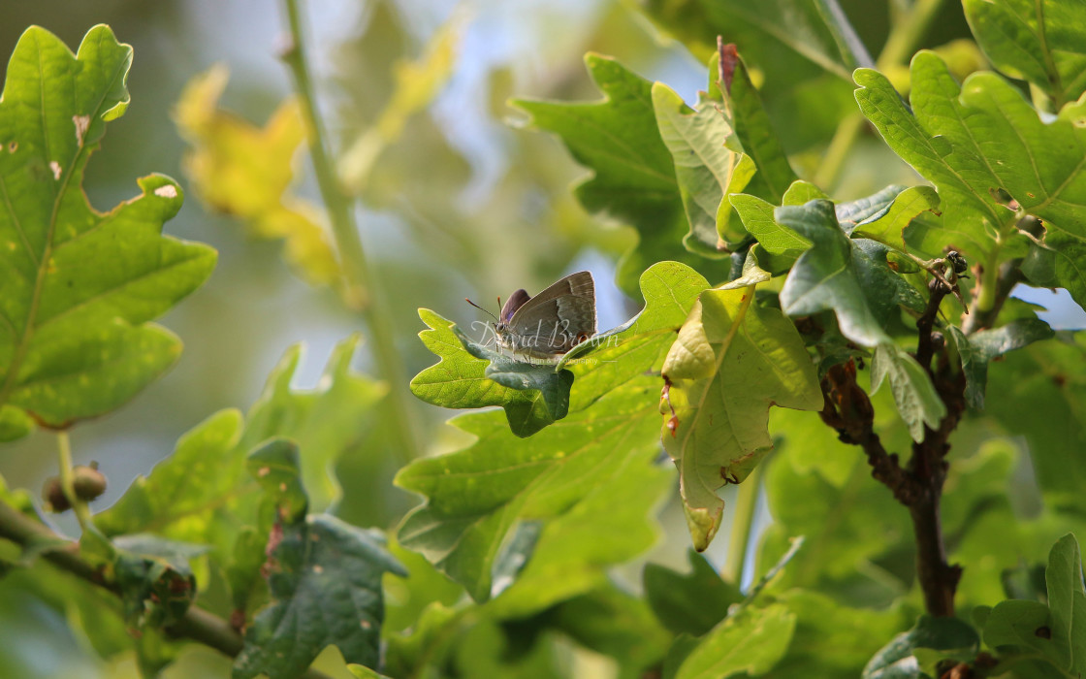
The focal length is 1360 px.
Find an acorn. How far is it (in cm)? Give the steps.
Location: (80, 485)
Opposite edges: (45, 499), (105, 475)
Size in the image = sqrt((105 - 45)^2 + (499 - 475)^2) = 65 px
Physical size: about 1.9 cm
Depth = focal length * physical size / size in the image = 1360 * 1.9 / 65 = 39.8 cm
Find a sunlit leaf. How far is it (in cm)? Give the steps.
Location: (558, 379)
Opposite edges: (418, 397), (707, 286)
Size in the image = sqrt((707 - 418)^2 + (397 - 286)^2) = 310 px
Physical size: about 7.2 cm
Depth = focal length * physical size / size in the image = 1360 * 7.2 / 310 = 31.6 cm
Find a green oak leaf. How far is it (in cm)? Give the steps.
Location: (557, 461)
Opposite edges: (452, 578), (706, 285)
Size in the image = sqrt((706 - 452)^2 + (578 - 285)^2) = 388 px
Physical size: about 10.3 cm
Depth = focal length * physical size / size in the image = 1360 * 10.3 / 388 = 36.1 cm
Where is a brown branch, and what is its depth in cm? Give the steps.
Location: (922, 461)
Opposite edges: (932, 281), (935, 614)
Size in the image = sqrt((935 - 932)^2 + (614 - 281)^2) = 333 px
Physical size: about 8.4 cm
Depth = focal length * physical size / size in the image = 1360 * 8.4 / 333 = 34.3 cm
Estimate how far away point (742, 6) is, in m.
0.47
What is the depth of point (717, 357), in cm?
31.2
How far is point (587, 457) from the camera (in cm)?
36.3
